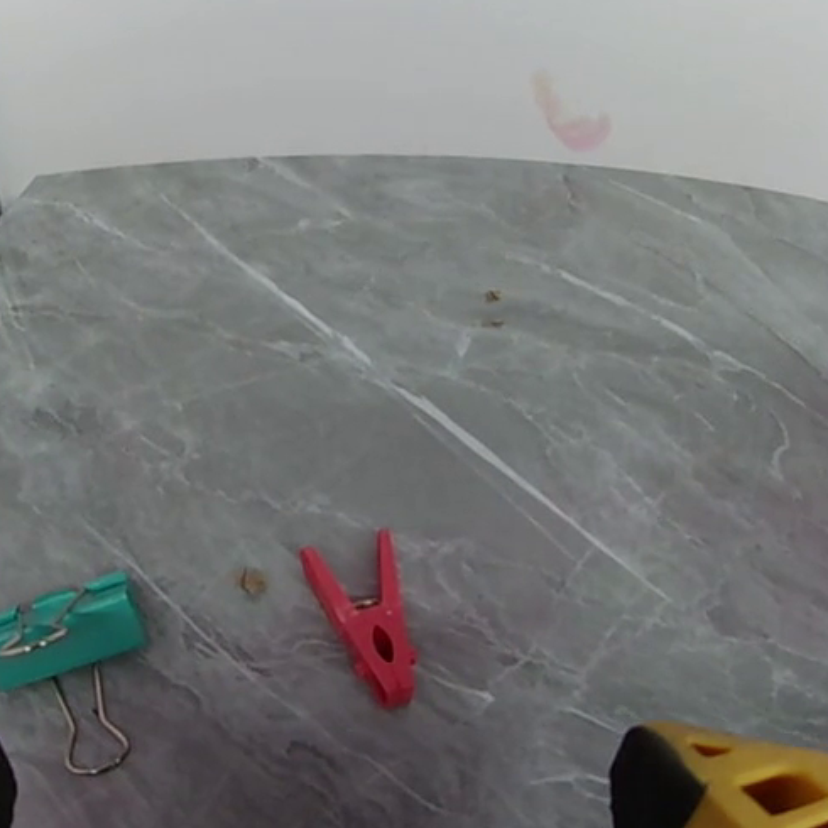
Operator: Which way should a wrist camera swing, right or left, to re-center its view from the red clothespin @ 369,622 to the teal binder clip @ 63,636?
1) left 2) right
Robot: 1) left
Operator: Which way do you tap the red clothespin @ 369,622, left or right in this view, to open the gap between it and the teal binder clip @ 63,636?
1) left 2) right
Robot: 2) right
